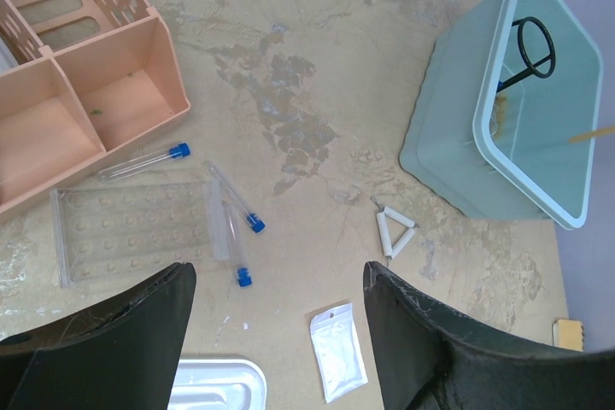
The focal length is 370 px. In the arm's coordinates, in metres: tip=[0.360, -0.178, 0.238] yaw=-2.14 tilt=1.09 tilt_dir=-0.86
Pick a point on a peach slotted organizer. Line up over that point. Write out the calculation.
Peach slotted organizer: at (41, 124)
Going straight down, the gripper lands at: (171, 274)
Offset right in the image ≈ -0.110 m
Offset up in the image ≈ 0.113 m
Image right, in the arm's axes = (cos(yaw), sin(yaw)) = (cos(-2.14), sin(-2.14)) = (-0.539, -0.842)
Image up, in the arm's axes = (-sin(yaw), cos(yaw)) = (0.842, -0.539)
Move = offset right · image right + offset up · image up = -0.110 · (-0.539, -0.842) + 0.113 · (0.842, -0.539) = (0.154, 0.032) m
Goal = tip + move = (0.360, -0.178) + (0.154, 0.032) = (0.514, -0.146) m
Distance to move = √(0.154² + 0.032²) = 0.157 m
Lined up before the move (within 0.02 m)? 0.157 ≥ 0.02, so no
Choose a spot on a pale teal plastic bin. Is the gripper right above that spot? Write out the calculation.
Pale teal plastic bin: at (516, 177)
Going straight down, the gripper lands at: (171, 274)
Offset right in the image ≈ 0.310 m
Offset up in the image ≈ 0.100 m
Image right, in the arm's axes = (cos(yaw), sin(yaw)) = (cos(-2.14), sin(-2.14)) = (-0.539, -0.842)
Image up, in the arm's axes = (-sin(yaw), cos(yaw)) = (0.842, -0.539)
Move = offset right · image right + offset up · image up = 0.310 · (-0.539, -0.842) + 0.100 · (0.842, -0.539) = (-0.083, -0.315) m
Goal = tip + move = (0.360, -0.178) + (-0.083, -0.315) = (0.277, -0.493) m
Distance to move = √((-0.083)² + (-0.315)²) = 0.326 m
Lined up (within 0.02 m)? 0.326 ≥ 0.02, so no
